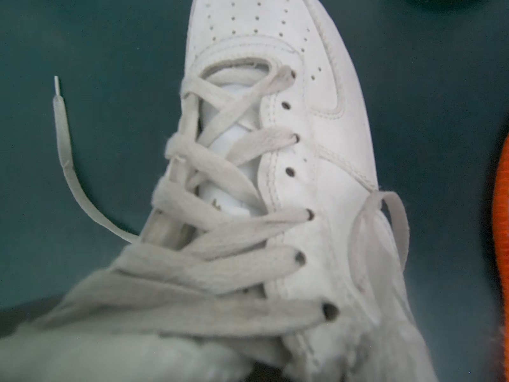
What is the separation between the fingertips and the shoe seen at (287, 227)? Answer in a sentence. The gap from the gripper tips to the shoe seen at (287, 227) is around 1.9 in.
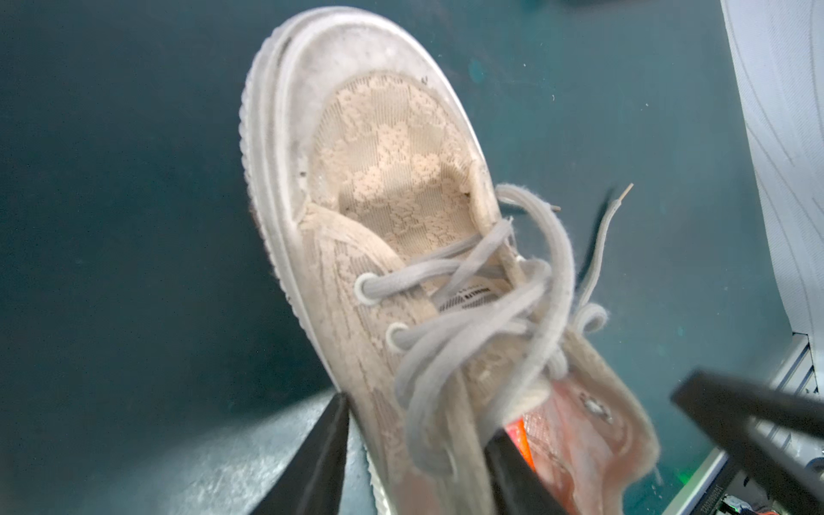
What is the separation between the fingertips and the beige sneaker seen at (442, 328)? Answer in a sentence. The gap from the gripper tips to the beige sneaker seen at (442, 328) is around 1.4 in.
